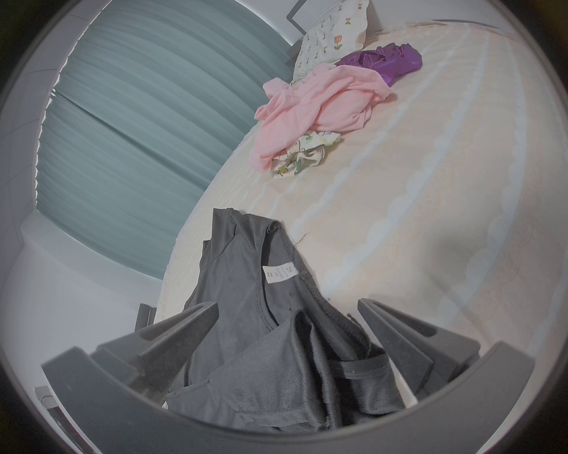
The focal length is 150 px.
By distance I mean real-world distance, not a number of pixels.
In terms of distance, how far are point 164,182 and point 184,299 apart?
55.46 inches

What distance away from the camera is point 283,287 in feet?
0.50

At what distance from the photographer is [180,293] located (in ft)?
1.48

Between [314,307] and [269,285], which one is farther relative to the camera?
[269,285]

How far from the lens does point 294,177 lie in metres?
0.24

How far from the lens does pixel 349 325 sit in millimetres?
97

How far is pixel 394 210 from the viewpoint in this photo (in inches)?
4.39

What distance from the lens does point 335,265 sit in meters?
0.13

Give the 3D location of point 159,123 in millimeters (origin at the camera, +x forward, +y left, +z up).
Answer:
(945, 1085, 912)

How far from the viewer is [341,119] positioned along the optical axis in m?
0.18

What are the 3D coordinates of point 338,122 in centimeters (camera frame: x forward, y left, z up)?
(18.9, -8.0, 15.2)

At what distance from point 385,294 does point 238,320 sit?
0.17 m

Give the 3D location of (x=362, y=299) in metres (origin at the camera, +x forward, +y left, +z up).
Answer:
(0.086, -0.051, -0.046)

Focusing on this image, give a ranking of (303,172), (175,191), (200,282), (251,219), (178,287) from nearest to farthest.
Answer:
1. (303,172)
2. (251,219)
3. (200,282)
4. (178,287)
5. (175,191)

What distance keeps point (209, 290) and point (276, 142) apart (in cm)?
30.5

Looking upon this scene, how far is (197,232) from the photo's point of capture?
61.7cm

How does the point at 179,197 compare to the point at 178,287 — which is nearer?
the point at 178,287

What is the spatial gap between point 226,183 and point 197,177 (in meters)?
0.99

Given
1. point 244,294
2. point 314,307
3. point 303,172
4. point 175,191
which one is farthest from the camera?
point 175,191

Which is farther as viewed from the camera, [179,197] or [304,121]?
[179,197]

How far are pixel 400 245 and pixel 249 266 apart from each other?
19.1cm

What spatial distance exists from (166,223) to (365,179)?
6.550ft

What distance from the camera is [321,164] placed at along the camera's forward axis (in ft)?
0.69
